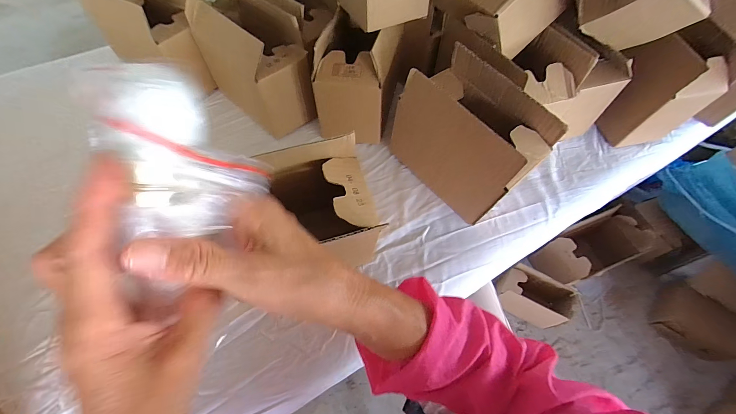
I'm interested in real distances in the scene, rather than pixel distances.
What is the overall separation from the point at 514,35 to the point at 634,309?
4.336 feet

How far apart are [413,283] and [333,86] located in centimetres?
31.3

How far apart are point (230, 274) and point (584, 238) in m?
1.283

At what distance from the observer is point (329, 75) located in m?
0.435

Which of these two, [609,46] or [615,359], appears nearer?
[609,46]

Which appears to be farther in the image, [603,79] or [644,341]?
[644,341]

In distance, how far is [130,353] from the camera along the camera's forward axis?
5.53 inches

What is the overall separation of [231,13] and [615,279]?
4.942ft

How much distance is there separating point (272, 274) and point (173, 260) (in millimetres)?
43

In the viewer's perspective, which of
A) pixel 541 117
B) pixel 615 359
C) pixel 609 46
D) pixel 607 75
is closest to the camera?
pixel 541 117

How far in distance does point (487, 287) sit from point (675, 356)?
3.381 ft

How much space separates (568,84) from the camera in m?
0.420

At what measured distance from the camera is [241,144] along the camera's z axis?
1.646ft

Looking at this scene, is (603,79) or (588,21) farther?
(603,79)

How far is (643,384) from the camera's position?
1.015m

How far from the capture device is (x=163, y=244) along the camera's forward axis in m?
0.140

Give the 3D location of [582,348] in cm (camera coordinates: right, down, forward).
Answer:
(71.9, 47.4, 106.0)

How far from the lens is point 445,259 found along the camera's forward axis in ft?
1.437

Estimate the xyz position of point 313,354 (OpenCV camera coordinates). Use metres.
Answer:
(-0.064, 0.172, 0.370)

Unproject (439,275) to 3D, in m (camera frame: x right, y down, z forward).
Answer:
(0.097, 0.093, 0.428)

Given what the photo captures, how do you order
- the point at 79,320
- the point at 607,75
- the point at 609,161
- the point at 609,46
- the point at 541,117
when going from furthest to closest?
1. the point at 609,161
2. the point at 607,75
3. the point at 609,46
4. the point at 541,117
5. the point at 79,320

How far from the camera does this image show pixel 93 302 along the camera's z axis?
5.18 inches

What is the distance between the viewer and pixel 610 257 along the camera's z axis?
107.1 cm
